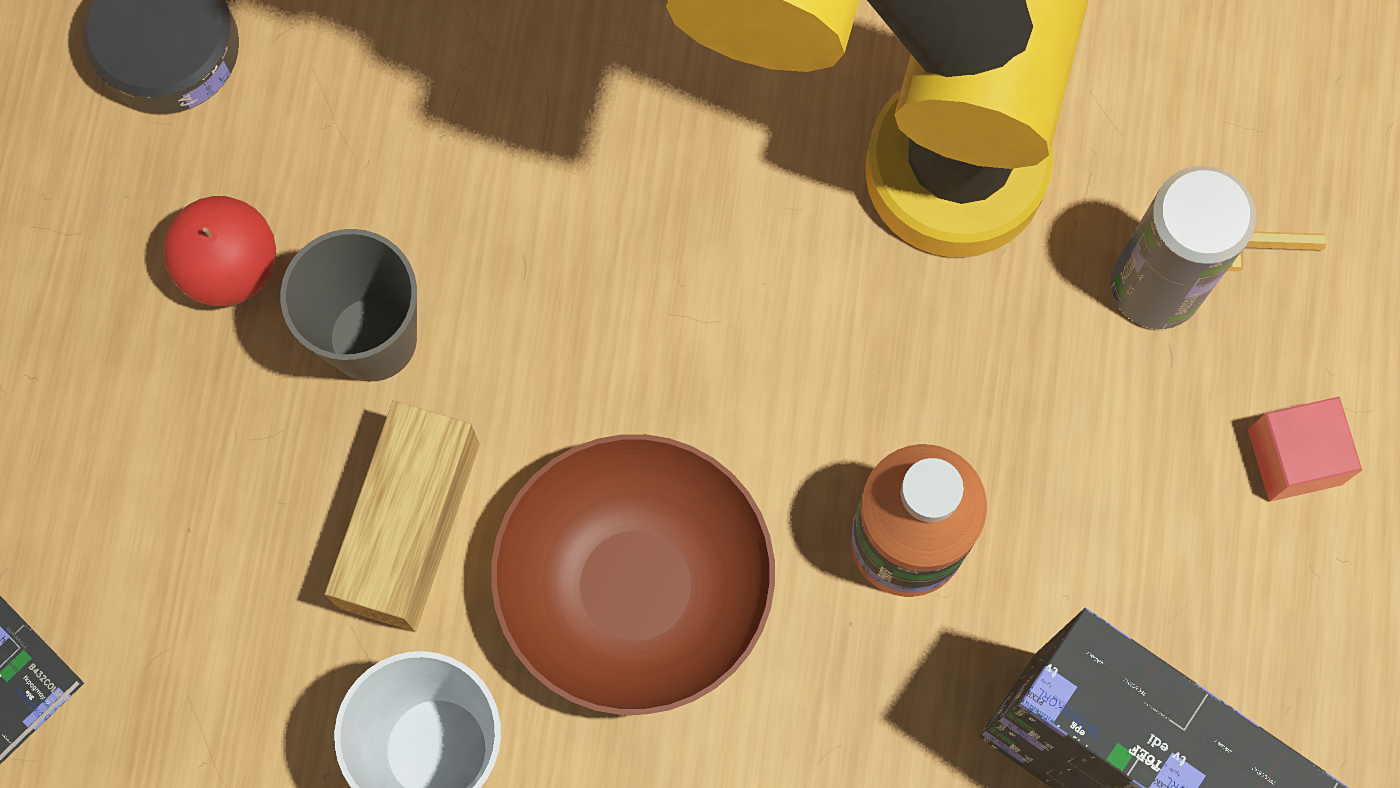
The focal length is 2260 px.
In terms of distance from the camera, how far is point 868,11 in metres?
1.34

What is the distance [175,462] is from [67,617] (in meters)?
0.10

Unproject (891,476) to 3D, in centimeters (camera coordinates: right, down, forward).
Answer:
(9.7, 4.2, 115.1)

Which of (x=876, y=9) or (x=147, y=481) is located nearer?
(x=876, y=9)

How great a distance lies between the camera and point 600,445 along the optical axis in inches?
48.28

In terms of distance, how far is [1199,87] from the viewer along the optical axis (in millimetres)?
1324

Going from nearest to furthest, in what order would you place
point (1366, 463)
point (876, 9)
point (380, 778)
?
point (876, 9), point (380, 778), point (1366, 463)

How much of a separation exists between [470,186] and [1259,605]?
0.51 m

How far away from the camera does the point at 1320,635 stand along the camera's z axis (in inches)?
49.04

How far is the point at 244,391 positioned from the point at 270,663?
156mm

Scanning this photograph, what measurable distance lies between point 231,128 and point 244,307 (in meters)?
0.11

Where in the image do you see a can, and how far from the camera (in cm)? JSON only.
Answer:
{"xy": [1183, 246], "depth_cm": 116.0}

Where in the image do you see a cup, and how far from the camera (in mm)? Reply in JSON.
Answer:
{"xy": [417, 725], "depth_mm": 1230}

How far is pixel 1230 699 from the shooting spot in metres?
1.24

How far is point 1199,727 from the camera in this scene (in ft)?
3.50

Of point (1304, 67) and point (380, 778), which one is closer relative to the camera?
point (380, 778)

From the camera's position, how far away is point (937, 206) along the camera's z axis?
4.165 feet

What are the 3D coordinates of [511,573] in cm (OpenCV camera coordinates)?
(-10.2, 9.7, 122.3)

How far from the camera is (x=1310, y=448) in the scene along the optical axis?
4.028 ft
